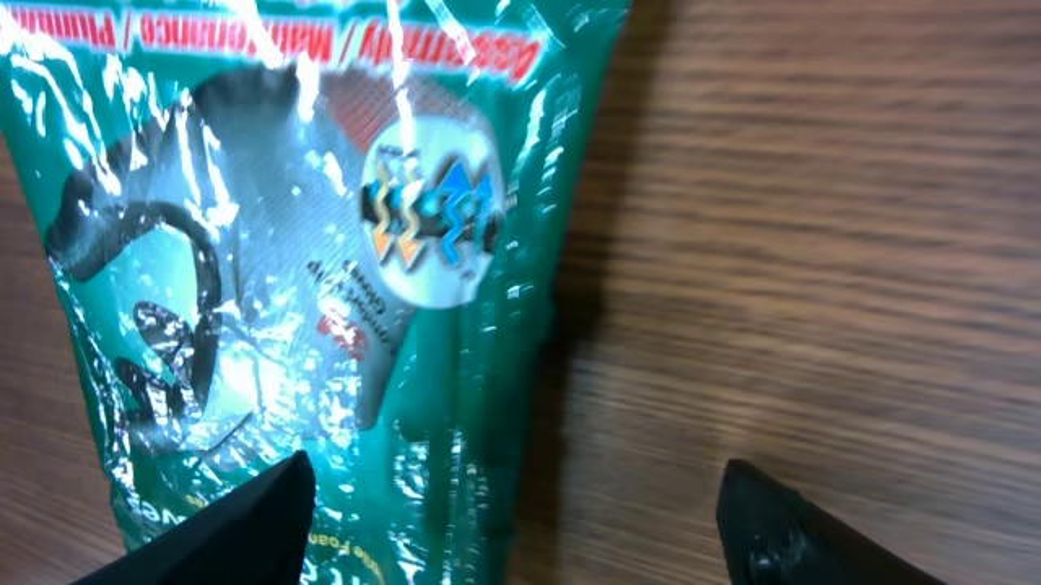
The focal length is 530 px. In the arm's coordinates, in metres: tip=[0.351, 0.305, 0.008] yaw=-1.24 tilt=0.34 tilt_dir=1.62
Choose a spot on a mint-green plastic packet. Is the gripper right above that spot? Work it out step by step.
Mint-green plastic packet: at (298, 161)
Where the gripper would land: (547, 421)
Gap right in the image: about -0.045 m
Gap up in the image: about 0.054 m
Image right, in the arm's axes = (cos(yaw), sin(yaw)) = (cos(-1.24), sin(-1.24)) = (0.325, -0.946)
Image up, in the arm's axes = (-sin(yaw), cos(yaw)) = (0.946, 0.325)
Move = gap right * image right + gap up * image up = -0.045 * (0.325, -0.946) + 0.054 * (0.946, 0.325) = (0.036, 0.060) m
Goal = tip + move = (0.351, 0.305) + (0.036, 0.060) = (0.387, 0.365) m
Distance to move = sqrt(0.036^2 + 0.060^2) = 0.070 m
Lined up (within 0.02 m)? 0.070 >= 0.02, so no
